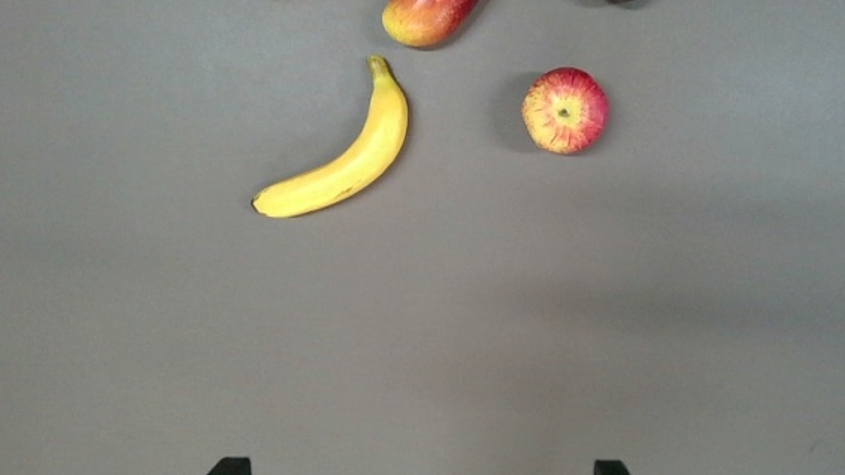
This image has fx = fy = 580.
Q: Suppose a fan blew on the apple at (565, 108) from the side that faces away from the centre of the picture. Which way would it get pushed, right or left?
A) left
B) right
A: A) left
Q: Would moving the apple a bit to the right, as the camera sees it, bring it sideways closer to the banana?
A) yes
B) no
A: B) no
Q: Scanning the photo bottom row first and moving up, which gets encountered earlier, the apple or the banana?
A) the apple
B) the banana
A: B) the banana
